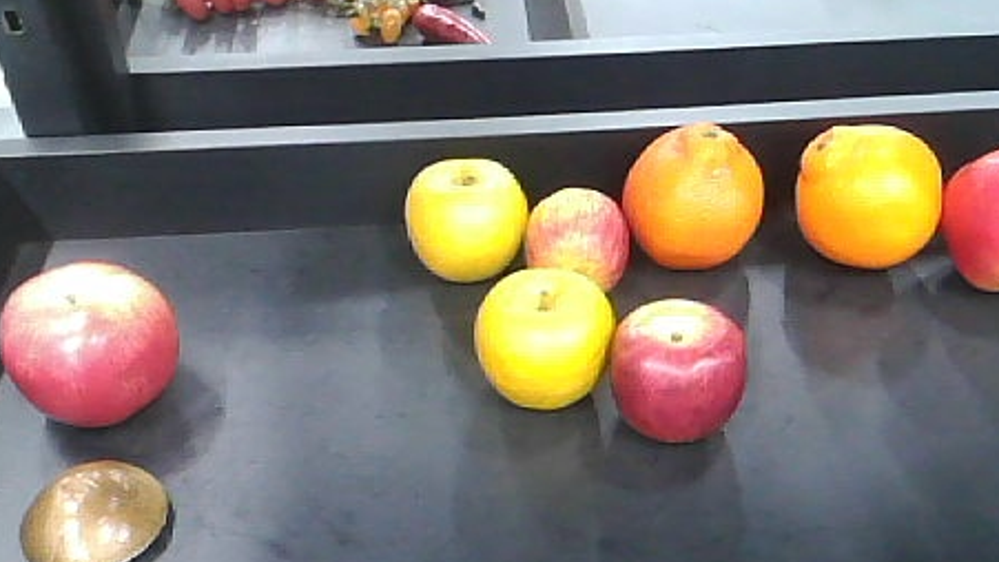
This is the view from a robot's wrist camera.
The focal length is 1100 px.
How wide should I open the fingers to get around the orange @ (692, 195) in mm? It's about 88 mm across.
Hey, how wide's the dark red apple @ (676, 350) in mm? Close to 73 mm.
Ranking the dark red apple @ (676, 350) and the orange @ (692, 195) by distance from the camera, which comes out farther? The more distant is the orange.
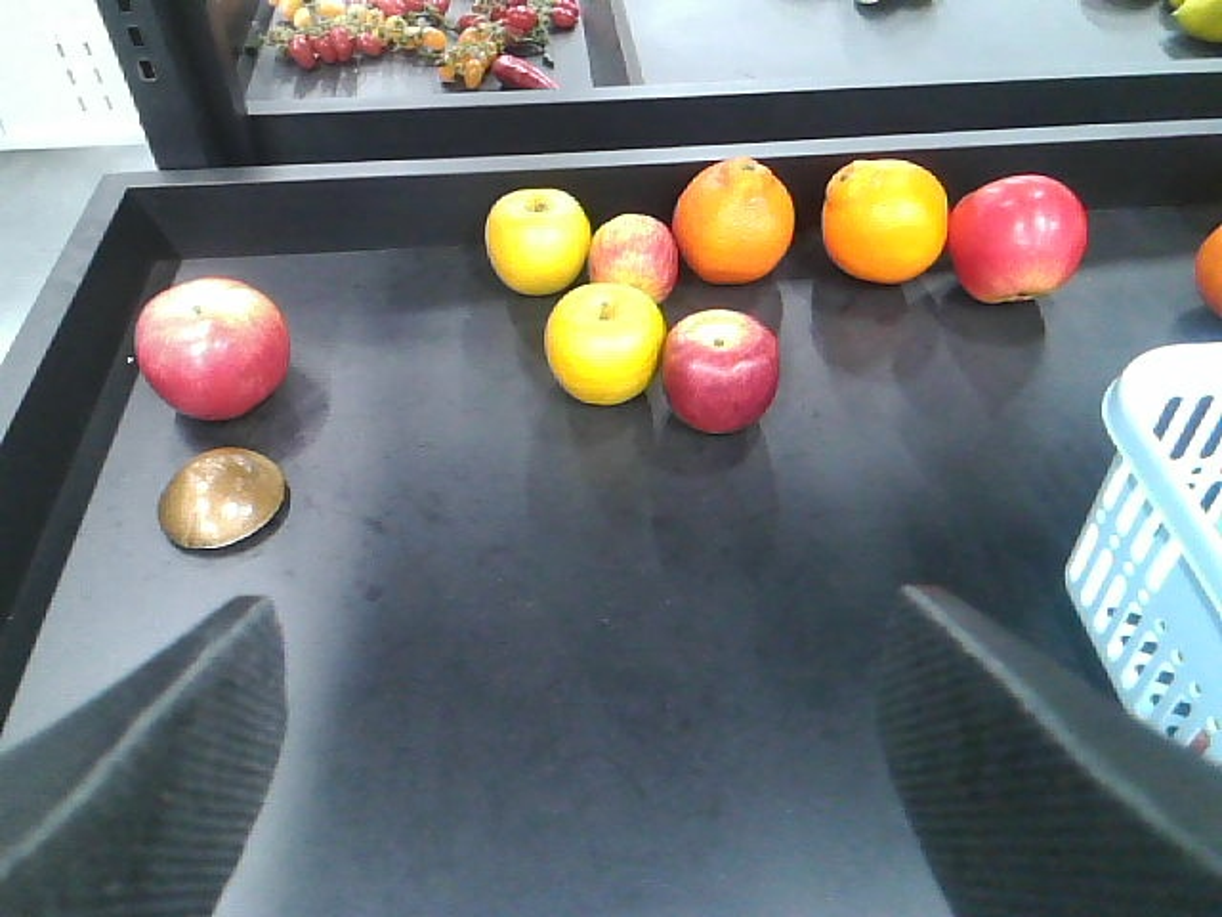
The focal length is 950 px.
Ranking the basket @ (1142, 572) and the orange @ (732, 224) by distance from the camera, which comes out farther? The more distant is the orange.
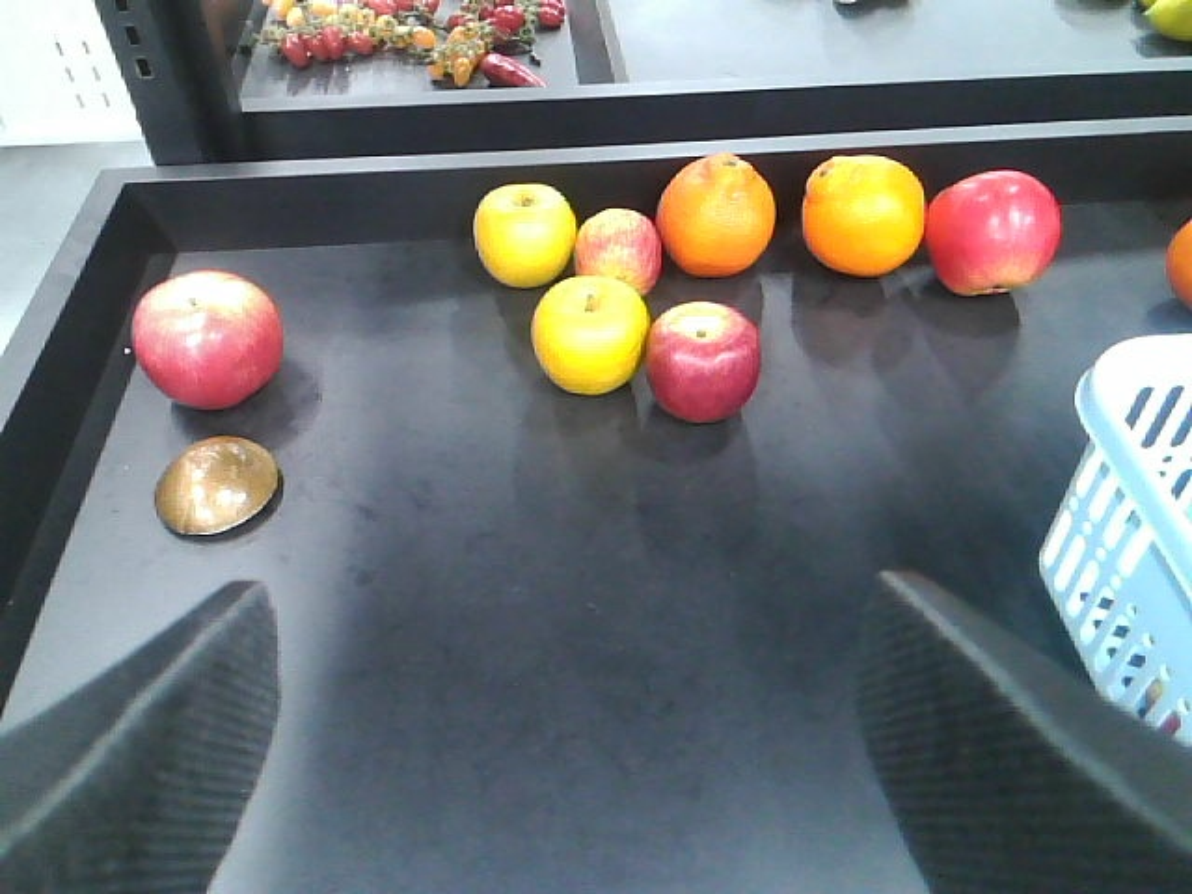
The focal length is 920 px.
Ranking the dark red apple @ (701, 345) and the orange @ (717, 213) by distance from the camera, which comes out farther? The more distant is the orange.
